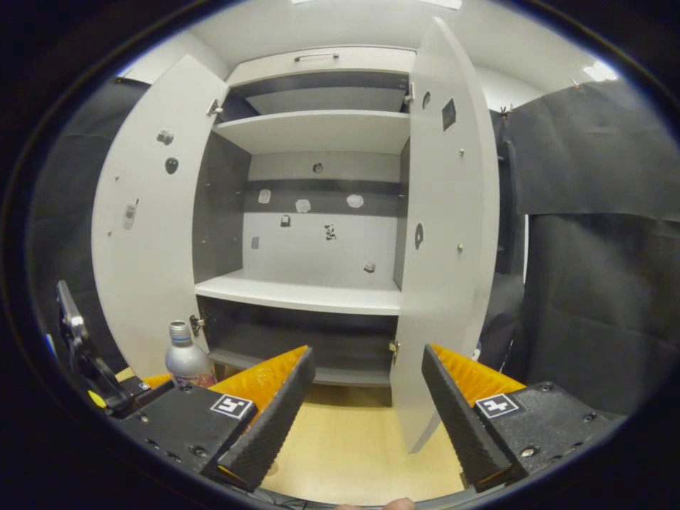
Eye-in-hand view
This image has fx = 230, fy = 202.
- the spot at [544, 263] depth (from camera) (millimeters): 620
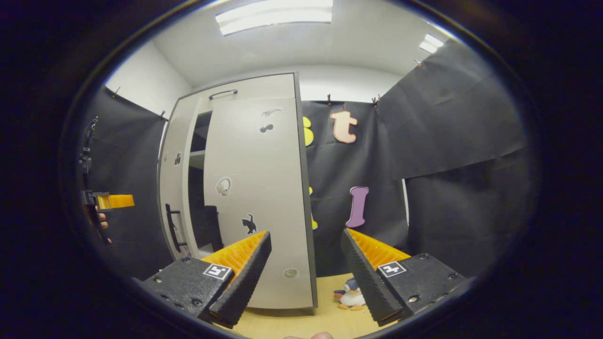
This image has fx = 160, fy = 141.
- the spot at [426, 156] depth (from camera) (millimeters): 558
